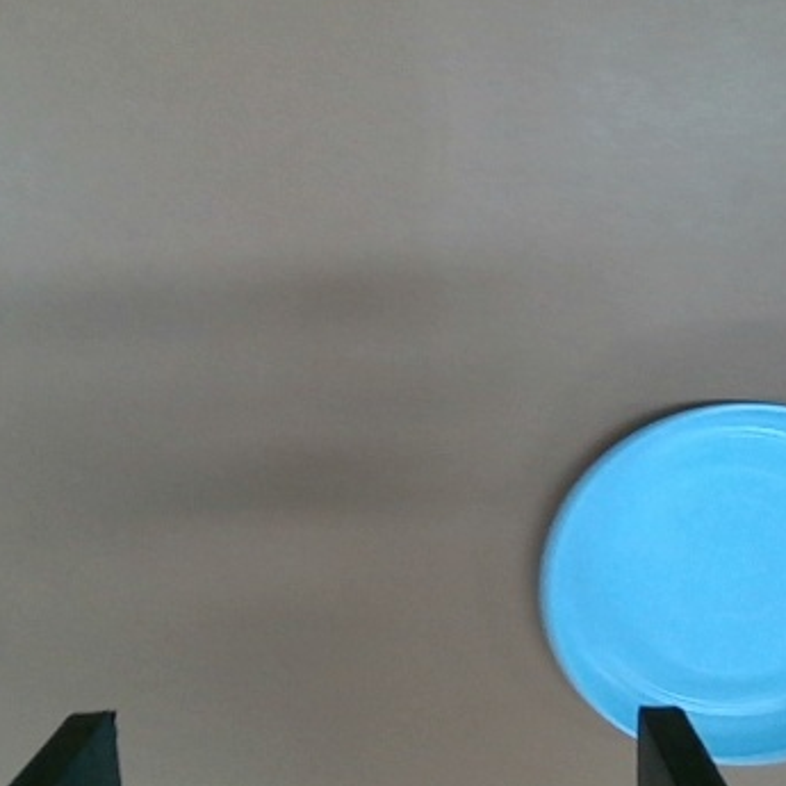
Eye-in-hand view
Question: which way to nudge the arm for the blue plate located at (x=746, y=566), left or right
Answer: right

Question: Is the gripper going to be short of the blue plate even after moving 500 mm in the direction it points? Reply YES or NO.
Answer: NO.

